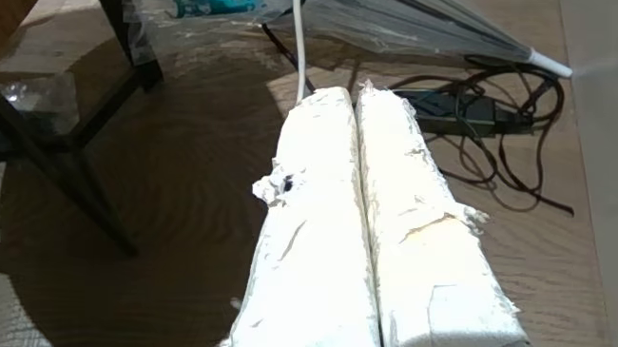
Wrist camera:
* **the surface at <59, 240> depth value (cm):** 71.9
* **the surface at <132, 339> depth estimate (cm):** 68.3
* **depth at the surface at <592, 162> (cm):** 72.4
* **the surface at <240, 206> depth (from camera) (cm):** 73.4
